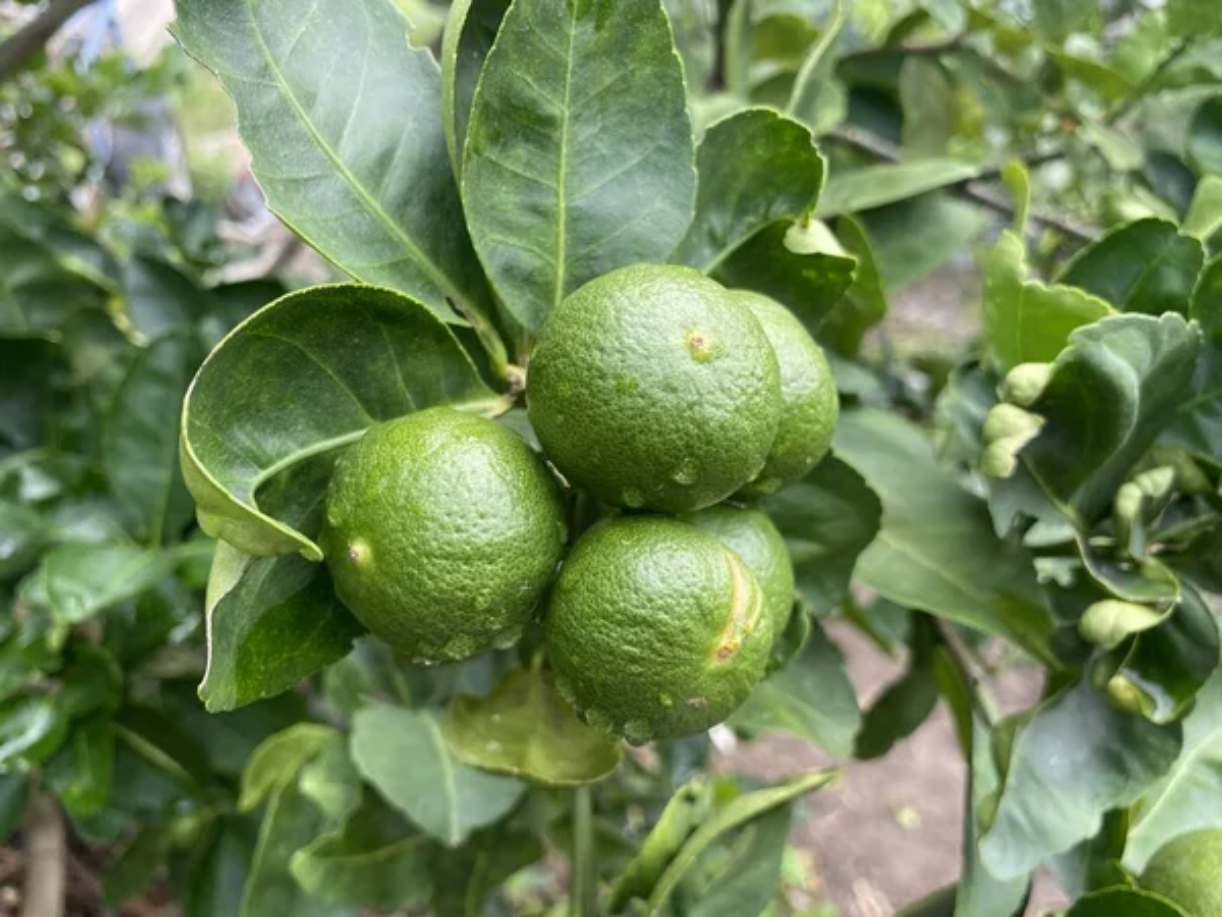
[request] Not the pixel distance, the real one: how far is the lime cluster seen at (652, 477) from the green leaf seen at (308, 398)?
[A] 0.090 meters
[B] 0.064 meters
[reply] [B] 0.064 meters
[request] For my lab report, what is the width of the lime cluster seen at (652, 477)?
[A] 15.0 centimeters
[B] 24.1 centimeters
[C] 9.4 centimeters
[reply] [C] 9.4 centimeters
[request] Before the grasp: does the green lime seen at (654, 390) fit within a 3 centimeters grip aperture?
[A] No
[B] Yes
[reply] [A] No
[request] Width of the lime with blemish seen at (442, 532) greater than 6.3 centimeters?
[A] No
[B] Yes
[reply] [A] No
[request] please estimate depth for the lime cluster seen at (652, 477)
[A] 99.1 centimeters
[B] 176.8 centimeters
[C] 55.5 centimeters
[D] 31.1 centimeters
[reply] [D] 31.1 centimeters
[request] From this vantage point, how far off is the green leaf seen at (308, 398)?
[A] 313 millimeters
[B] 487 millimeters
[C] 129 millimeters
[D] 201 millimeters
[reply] [A] 313 millimeters
